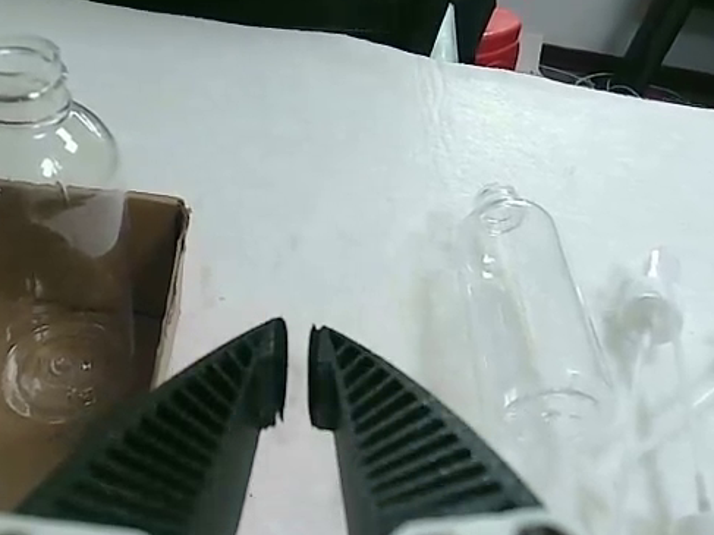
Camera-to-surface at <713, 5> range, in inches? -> 66.0 inches
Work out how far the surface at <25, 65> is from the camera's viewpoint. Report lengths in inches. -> 5.2 inches
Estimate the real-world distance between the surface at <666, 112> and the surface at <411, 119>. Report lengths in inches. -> 7.0 inches
